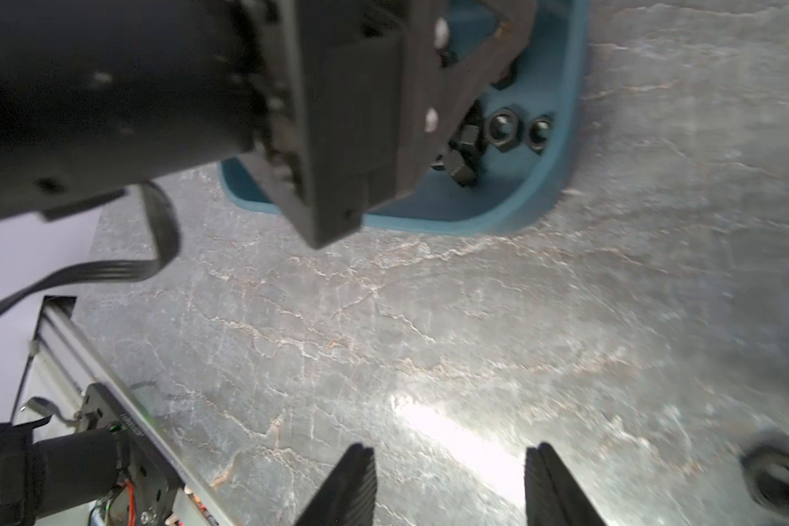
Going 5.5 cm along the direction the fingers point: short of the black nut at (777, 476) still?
No
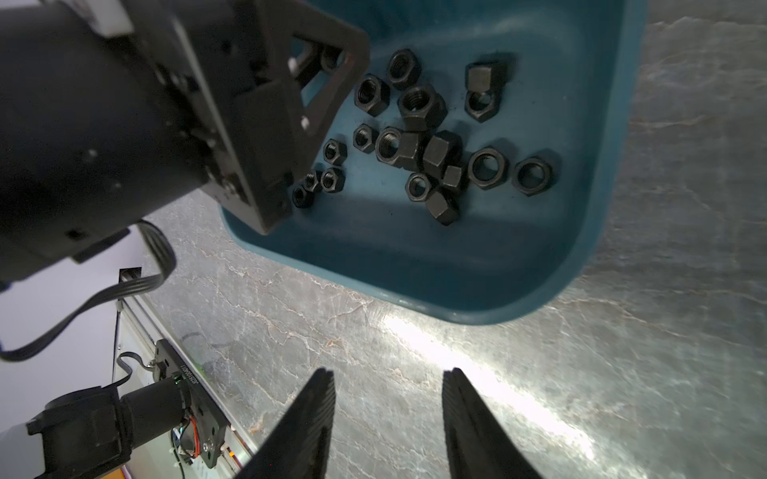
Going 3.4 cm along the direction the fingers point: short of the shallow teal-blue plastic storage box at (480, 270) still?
Yes
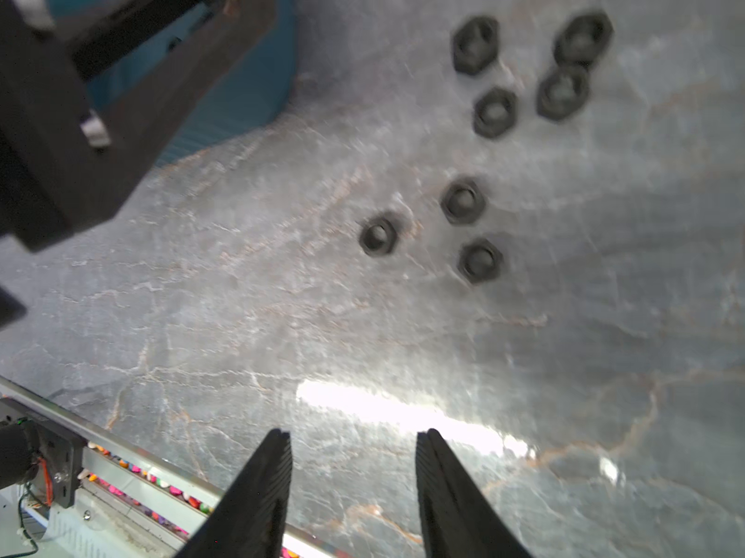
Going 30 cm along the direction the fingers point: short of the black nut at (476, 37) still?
No
